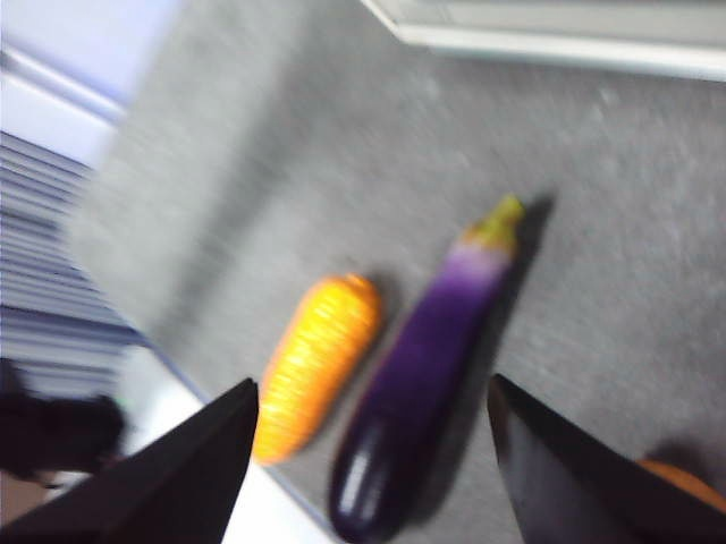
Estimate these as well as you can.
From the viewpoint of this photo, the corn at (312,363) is 31.7 centimetres away.
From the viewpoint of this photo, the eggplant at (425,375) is 25.7 centimetres away.
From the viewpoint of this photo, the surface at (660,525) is 6.5 centimetres away.
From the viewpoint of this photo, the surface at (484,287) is 26.9 centimetres away.
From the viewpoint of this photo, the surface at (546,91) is 30.6 centimetres away.
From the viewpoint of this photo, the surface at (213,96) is 53.7 centimetres away.
